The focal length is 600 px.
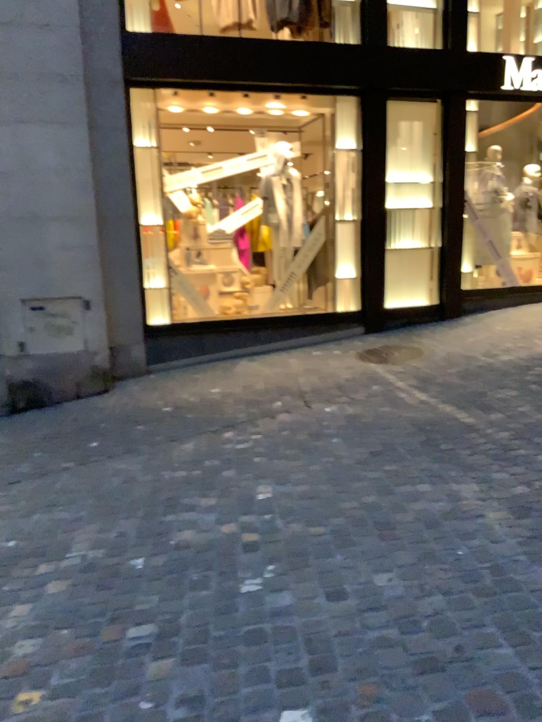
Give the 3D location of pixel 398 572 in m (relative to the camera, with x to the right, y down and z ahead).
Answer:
(0.49, 0.84, 2.30)

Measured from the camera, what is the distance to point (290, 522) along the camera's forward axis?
285 cm

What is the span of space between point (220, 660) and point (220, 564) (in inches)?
23.9

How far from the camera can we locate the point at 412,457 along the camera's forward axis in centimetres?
347

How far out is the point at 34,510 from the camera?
3420 millimetres

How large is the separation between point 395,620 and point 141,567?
3.74 ft

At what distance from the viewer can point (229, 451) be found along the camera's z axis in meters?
4.00

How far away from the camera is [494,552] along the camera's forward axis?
235 centimetres

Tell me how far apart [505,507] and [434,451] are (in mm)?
816

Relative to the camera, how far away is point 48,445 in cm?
458

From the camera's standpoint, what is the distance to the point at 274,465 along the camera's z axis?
3.63m

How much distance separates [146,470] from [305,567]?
1.68 meters

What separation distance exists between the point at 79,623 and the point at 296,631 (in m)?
0.84

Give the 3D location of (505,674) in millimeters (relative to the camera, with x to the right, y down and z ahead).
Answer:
(669, 913, 1715)

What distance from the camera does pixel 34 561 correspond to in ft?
9.22

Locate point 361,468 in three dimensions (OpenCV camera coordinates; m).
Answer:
(0.51, 0.65, 3.40)

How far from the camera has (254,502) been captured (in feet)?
10.3
